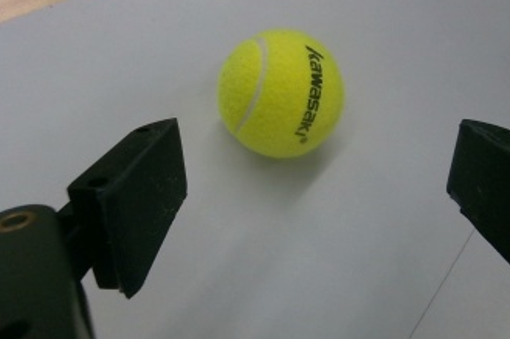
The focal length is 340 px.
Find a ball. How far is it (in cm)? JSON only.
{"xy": [281, 92], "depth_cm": 14.9}
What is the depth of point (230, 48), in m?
0.235
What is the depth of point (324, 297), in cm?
16.4
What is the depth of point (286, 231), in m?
0.177
